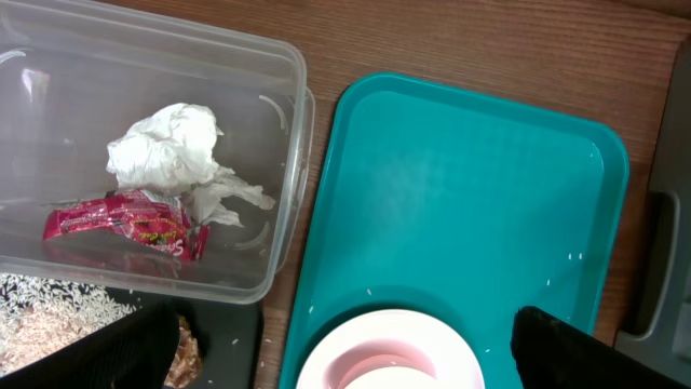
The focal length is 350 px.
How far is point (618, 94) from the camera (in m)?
0.37
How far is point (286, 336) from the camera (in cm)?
35.1
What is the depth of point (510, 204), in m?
0.36
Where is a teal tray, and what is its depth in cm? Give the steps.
Location: (473, 184)
Opposite edges: (311, 225), (601, 291)
Size in the image = sqrt((601 - 311)^2 + (291 - 225)^2) = 297 px
Real size: about 30.6 cm
Depth = focal length * real size / size in the image = 350 * 30.6 / 297 = 36.1 cm
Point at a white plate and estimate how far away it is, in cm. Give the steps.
Location: (392, 336)
Opposite edges: (314, 349), (470, 349)
Size in the image = 470 - 314 = 156 px
Real size: about 15.3 cm
Depth = focal length * real size / size in the image = 350 * 15.3 / 156 = 34.3 cm
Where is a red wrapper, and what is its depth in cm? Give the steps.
Location: (145, 216)
Opposite edges: (58, 209), (207, 231)
Size in the image = sqrt((207 - 58)^2 + (231 - 209)^2) = 151 px
Real size: about 12.3 cm
Depth = focal length * real size / size in the image = 350 * 12.3 / 151 = 28.5 cm
